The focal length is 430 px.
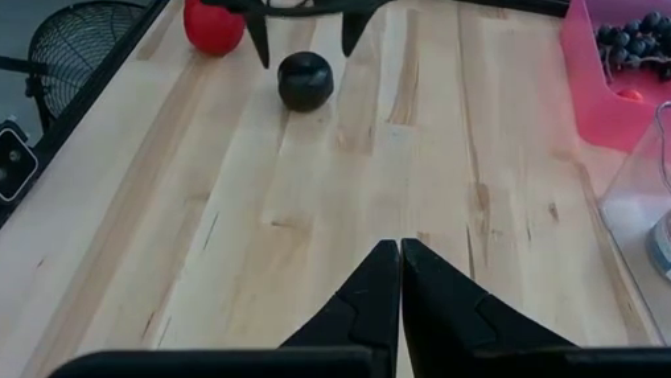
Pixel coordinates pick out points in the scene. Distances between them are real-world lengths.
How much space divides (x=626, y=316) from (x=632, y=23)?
0.375 metres

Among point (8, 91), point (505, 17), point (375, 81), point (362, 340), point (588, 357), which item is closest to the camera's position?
point (588, 357)

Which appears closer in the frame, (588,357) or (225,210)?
(588,357)

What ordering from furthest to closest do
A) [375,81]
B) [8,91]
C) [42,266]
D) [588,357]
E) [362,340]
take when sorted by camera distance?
[8,91]
[375,81]
[42,266]
[362,340]
[588,357]

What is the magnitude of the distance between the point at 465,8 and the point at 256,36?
0.369 meters

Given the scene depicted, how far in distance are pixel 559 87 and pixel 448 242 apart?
0.926ft

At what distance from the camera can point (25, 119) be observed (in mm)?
1585

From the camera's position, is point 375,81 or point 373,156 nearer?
point 373,156

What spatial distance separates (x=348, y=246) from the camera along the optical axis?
1.140 ft

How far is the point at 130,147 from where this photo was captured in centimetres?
39.7

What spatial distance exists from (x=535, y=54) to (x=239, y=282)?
0.465m

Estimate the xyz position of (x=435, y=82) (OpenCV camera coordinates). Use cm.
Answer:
(11.5, -12.2, 48.8)

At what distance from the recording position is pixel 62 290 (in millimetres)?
311

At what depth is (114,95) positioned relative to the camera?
437mm

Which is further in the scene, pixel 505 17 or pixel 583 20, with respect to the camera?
pixel 505 17

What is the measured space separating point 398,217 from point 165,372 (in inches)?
13.40

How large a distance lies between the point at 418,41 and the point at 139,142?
0.345m

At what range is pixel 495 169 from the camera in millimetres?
411

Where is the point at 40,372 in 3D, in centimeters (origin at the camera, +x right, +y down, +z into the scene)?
(-18.3, 11.4, 27.8)

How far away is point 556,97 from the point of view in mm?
489

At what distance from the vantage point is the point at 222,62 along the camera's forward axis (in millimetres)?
484

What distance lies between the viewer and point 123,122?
41.6cm

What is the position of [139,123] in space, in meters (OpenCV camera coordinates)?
(-0.183, -0.061, 0.416)
